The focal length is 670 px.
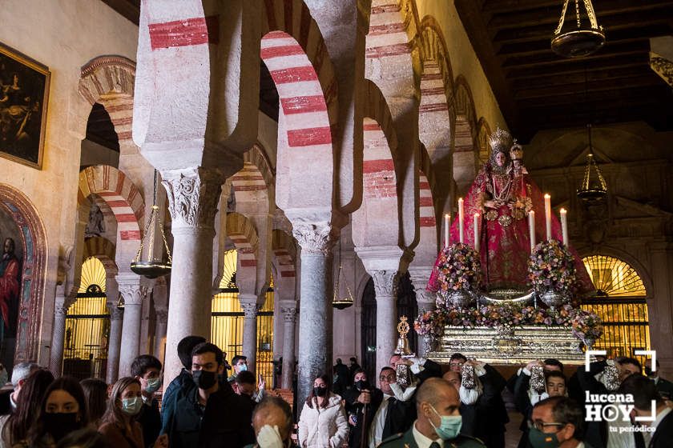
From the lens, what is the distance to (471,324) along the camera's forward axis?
267 inches

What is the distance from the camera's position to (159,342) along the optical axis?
16391 mm

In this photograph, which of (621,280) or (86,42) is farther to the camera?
(621,280)

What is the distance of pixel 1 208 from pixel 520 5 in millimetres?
9049

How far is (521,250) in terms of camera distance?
24.2ft

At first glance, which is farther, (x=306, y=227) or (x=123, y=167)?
(x=123, y=167)

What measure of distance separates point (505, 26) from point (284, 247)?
24.2 ft

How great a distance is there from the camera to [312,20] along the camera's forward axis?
615cm

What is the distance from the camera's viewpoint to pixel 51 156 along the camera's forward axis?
338 inches

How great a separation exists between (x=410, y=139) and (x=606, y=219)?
9.34m

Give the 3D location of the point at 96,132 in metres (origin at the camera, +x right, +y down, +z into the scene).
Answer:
(-5.42, -2.07, 15.12)

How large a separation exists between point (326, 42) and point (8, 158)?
4054mm

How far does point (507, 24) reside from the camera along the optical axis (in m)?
12.5

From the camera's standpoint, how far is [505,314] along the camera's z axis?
6672mm

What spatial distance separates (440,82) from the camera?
1092 centimetres

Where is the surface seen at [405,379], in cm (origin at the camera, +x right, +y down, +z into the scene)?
(48, 109, 467)

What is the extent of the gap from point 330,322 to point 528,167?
13.2 meters

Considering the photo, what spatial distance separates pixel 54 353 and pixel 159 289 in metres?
5.35

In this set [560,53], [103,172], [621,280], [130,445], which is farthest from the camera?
[621,280]

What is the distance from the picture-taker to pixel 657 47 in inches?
439

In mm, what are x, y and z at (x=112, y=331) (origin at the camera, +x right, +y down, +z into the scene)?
(-5181, 2493, 15492)

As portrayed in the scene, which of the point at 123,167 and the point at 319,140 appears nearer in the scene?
the point at 319,140

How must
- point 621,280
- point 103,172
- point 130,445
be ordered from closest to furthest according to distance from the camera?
point 130,445 < point 103,172 < point 621,280
